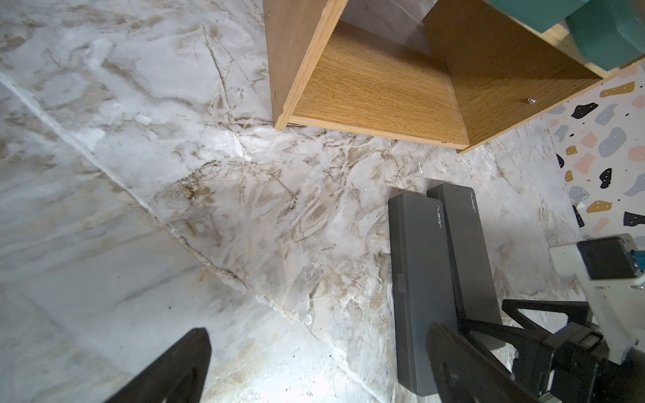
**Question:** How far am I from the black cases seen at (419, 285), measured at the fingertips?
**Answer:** about 7 inches

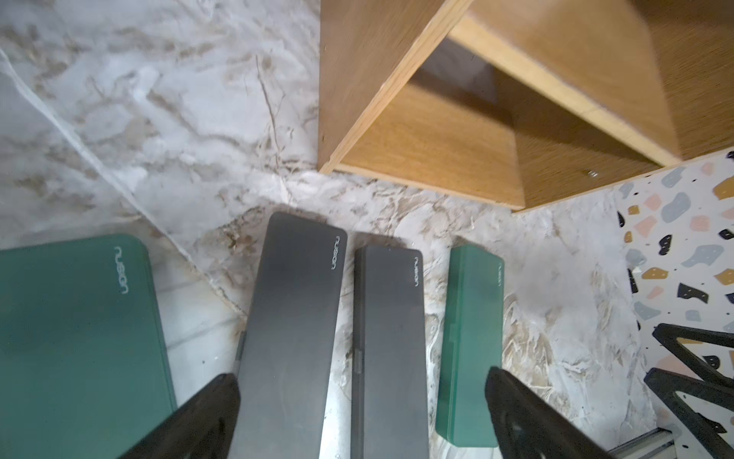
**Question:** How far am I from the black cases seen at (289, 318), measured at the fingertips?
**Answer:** about 5 inches

